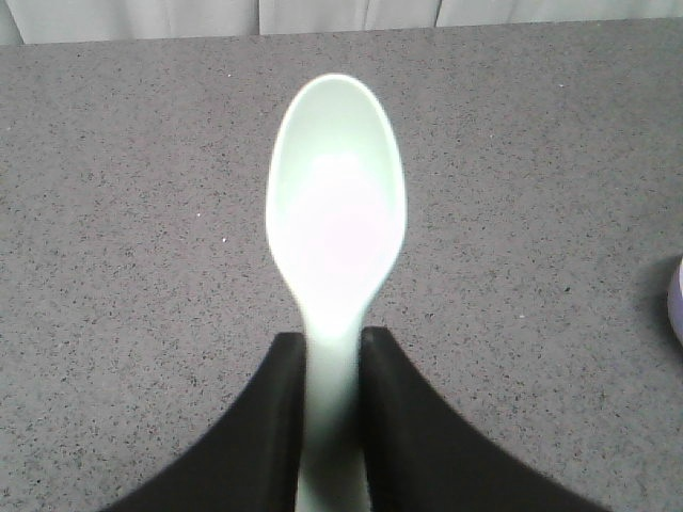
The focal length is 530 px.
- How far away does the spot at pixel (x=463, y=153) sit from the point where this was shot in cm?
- ~54.8 cm
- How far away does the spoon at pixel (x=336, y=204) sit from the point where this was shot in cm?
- ~12.7 cm
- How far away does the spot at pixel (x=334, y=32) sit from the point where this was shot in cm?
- ~65.9 cm
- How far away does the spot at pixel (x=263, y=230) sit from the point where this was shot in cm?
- ~47.7 cm
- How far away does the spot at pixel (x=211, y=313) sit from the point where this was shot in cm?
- ~42.8 cm
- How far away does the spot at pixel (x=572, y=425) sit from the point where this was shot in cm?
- ~38.9 cm
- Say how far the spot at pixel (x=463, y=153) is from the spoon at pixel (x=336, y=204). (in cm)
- ~45.1 cm
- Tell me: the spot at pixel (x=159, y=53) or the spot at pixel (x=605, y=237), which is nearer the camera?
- the spot at pixel (x=605, y=237)
